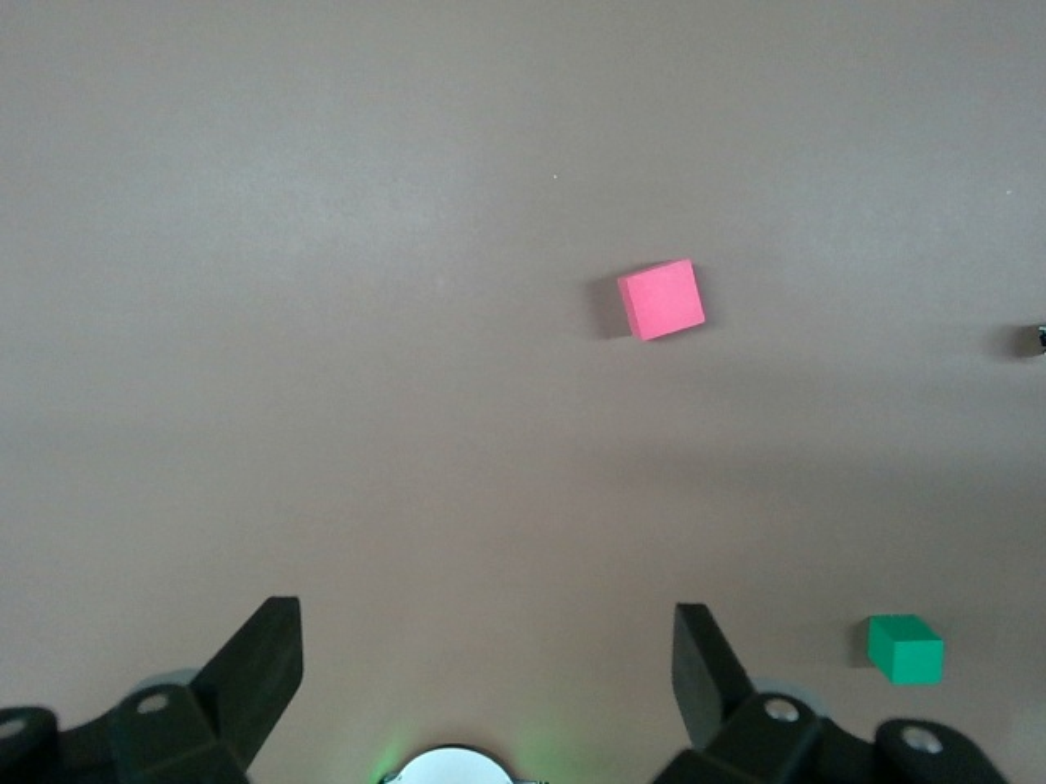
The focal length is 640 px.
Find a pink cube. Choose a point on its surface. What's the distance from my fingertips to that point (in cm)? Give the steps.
Where the fingertips would meet: at (488, 638), depth: about 16.4 cm
Pink cube: at (662, 301), depth: about 57.2 cm
Ahead = object depth - fingertip depth = 57.2 - 16.4 = 40.8 cm
Right of the fingertips: about 13.2 cm
Down from the fingertips: about -15.0 cm
Straight-line distance = sqrt(ahead^2 + right^2 + down^2) = sqrt(40.8^2 + 13.2^2 + (-15.0)^2) = 45.4 cm
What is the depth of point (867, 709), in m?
0.711
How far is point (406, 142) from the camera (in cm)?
60.5
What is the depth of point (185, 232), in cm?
62.5
